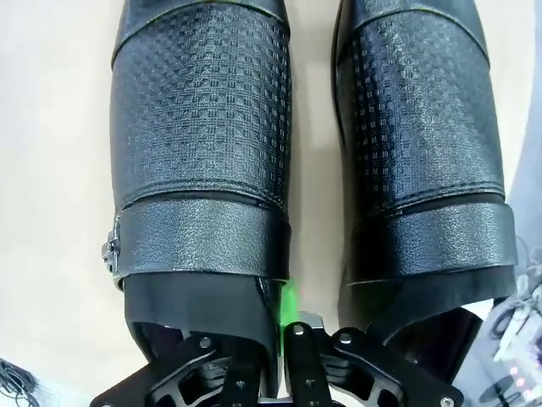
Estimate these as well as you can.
Tell me the depth offset from the spot at (171, 289) to the spot at (498, 336).
1. 91.2 cm
2. 60.8 cm
3. 136.8 cm
4. 40.5 cm
3
Determine whether the spot at (147, 179) is positioned farther from the camera than the spot at (490, 368).
1. No
2. Yes
1
distance camera the spot at (152, 55)
1. 10.4 cm
2. 19.4 cm
1
From where this photo was taken, how far away is the spot at (243, 359)?
1. 8.9 cm
2. 4.4 cm
1
What is the depth value of the spot at (270, 171)?
1. 22.8 cm
2. 5.0 cm
3. 10.7 cm
4. 48.5 cm
3
Straight-line distance, the spot at (490, 368) to the spot at (171, 289)?
1. 142.7 cm
2. 253.4 cm
3. 80.4 cm
4. 45.2 cm
2
How far is the spot at (270, 171) located from the spot at (147, 179)?
1. 4.3 cm
2. 2.1 cm
3. 3.0 cm
4. 1.5 cm
1
